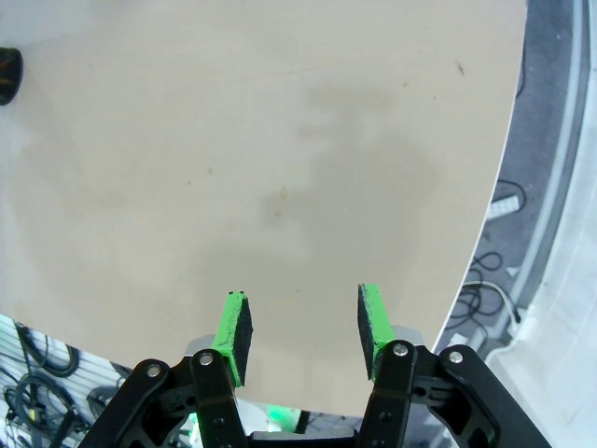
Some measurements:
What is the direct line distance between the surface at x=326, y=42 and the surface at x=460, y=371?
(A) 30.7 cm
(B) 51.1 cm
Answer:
(A)
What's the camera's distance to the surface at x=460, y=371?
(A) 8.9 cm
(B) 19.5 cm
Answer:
(A)
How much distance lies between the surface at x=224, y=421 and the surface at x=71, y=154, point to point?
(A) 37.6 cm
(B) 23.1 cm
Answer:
(A)
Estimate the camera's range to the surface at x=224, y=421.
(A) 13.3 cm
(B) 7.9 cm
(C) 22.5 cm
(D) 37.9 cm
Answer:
(B)
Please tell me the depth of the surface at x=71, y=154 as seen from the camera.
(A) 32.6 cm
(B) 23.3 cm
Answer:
(A)
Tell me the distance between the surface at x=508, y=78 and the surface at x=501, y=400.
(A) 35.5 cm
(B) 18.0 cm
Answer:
(A)
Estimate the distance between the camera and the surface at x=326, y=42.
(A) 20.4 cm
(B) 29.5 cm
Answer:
(B)
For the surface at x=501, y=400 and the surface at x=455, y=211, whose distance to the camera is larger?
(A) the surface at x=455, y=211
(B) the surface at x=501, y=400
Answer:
(A)
